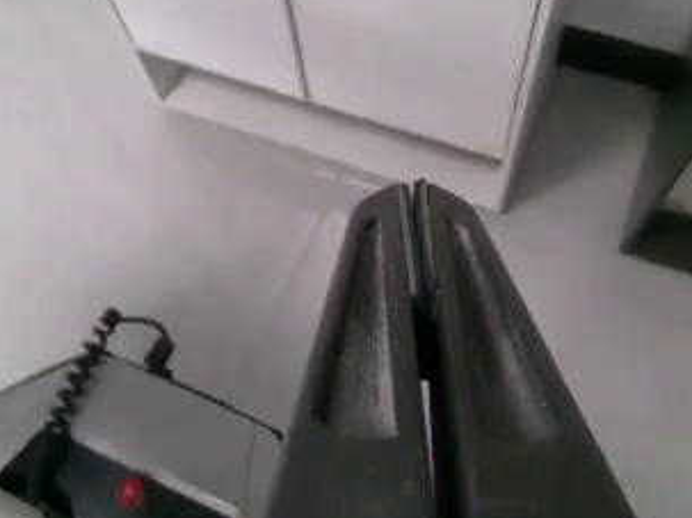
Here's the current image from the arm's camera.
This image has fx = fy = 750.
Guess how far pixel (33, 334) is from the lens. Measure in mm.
about 1087 millimeters
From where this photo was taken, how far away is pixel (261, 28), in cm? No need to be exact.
about 106 centimeters
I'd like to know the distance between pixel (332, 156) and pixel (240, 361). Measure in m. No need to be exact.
about 0.33 meters
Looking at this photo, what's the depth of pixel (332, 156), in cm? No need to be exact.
about 111 centimeters
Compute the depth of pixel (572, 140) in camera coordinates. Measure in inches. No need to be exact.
about 43 inches
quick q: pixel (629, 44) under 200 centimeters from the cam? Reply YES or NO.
YES
